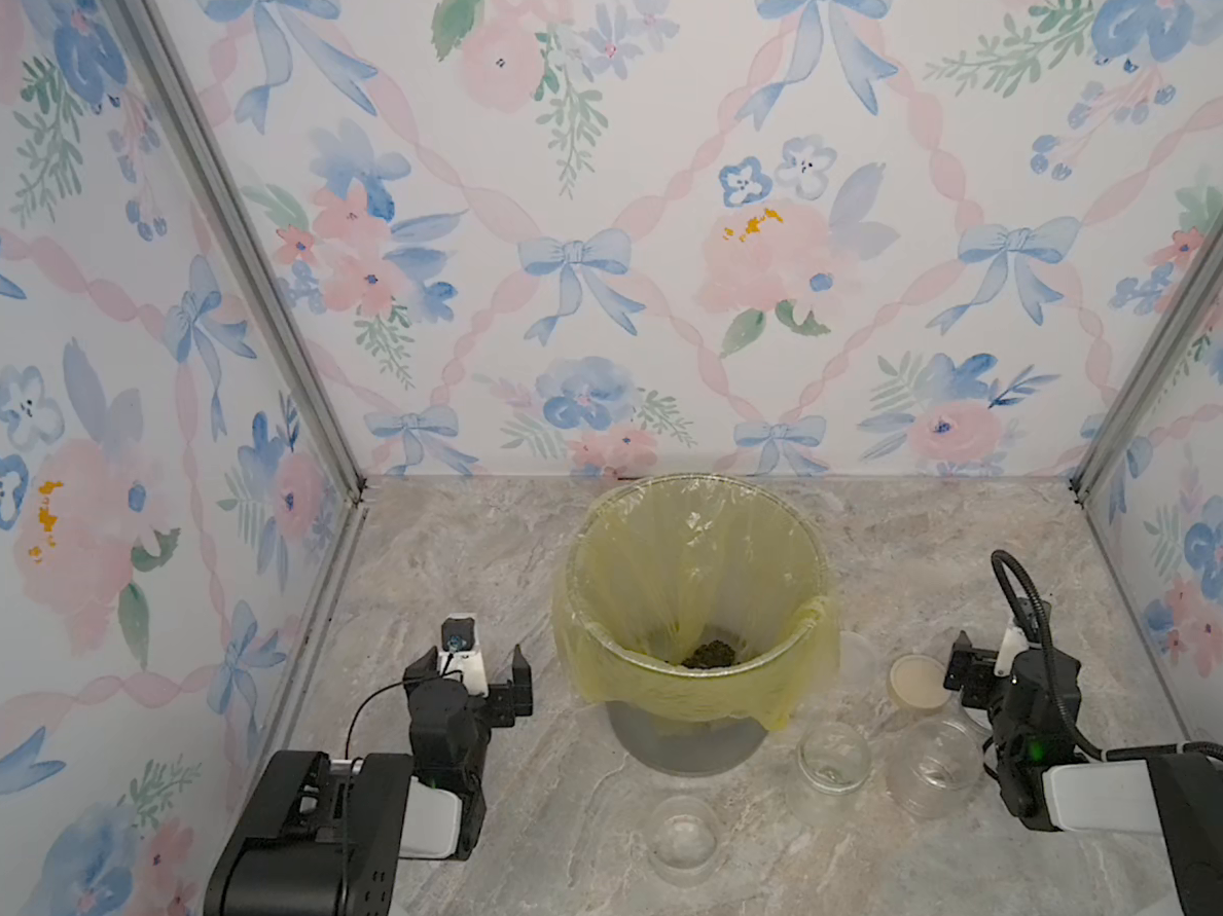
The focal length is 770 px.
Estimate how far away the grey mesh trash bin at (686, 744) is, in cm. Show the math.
Real size ≈ 17.3 cm
Opposite edges: (617, 737), (756, 751)
Size in the image = √((756 - 617)² + (751 - 737)²) = 140 px
Distance = focal length × real size / size in the image = 770 × 17.3 / 140 = 95.2 cm
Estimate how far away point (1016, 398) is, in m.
1.155
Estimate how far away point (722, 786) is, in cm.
91.9
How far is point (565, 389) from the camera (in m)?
1.141
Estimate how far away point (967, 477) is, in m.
1.267
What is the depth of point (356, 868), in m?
0.463
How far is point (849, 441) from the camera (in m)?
1.226
